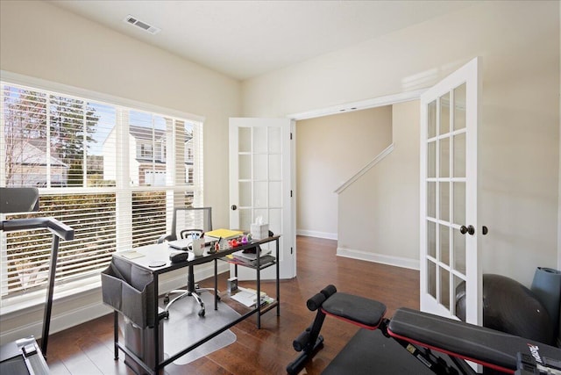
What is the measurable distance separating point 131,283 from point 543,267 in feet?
10.1

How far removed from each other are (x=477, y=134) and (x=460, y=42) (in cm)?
113

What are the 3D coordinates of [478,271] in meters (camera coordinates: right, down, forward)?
(1.35, 0.57, 1.77)

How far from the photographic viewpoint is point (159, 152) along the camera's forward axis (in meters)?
3.10

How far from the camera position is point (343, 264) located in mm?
4164

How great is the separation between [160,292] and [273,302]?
142 cm

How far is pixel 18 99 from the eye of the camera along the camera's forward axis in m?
2.16

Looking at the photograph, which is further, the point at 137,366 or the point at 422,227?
the point at 422,227

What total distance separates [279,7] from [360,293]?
122 inches

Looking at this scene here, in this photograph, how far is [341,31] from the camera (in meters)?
2.71

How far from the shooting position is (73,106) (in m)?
2.44

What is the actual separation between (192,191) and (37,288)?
1.74 meters

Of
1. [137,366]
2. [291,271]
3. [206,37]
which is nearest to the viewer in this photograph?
[137,366]

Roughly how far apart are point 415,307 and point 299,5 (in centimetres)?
315

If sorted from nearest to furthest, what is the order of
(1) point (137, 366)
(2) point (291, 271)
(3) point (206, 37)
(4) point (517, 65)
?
1. (1) point (137, 366)
2. (4) point (517, 65)
3. (3) point (206, 37)
4. (2) point (291, 271)

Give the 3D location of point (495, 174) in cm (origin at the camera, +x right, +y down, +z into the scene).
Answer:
(183, -11, 220)

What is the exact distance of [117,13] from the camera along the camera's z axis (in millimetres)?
2377

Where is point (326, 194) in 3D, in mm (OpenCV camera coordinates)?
(1078, 164, 6074)

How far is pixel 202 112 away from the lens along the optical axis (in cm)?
351

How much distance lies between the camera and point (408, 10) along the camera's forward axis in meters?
2.36

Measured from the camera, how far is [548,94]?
79.0 inches

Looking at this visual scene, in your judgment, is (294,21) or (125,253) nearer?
(125,253)
